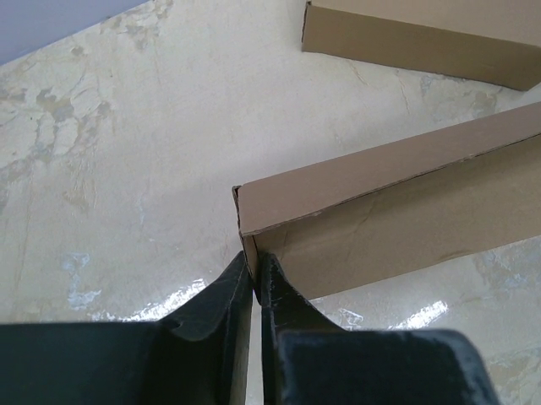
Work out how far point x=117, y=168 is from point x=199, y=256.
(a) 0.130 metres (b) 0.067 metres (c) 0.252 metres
a
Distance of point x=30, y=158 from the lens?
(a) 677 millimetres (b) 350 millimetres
b
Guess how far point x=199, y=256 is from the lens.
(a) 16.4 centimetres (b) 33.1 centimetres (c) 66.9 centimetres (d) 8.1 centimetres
b
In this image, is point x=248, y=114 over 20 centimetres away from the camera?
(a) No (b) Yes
b
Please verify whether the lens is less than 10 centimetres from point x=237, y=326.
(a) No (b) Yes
b
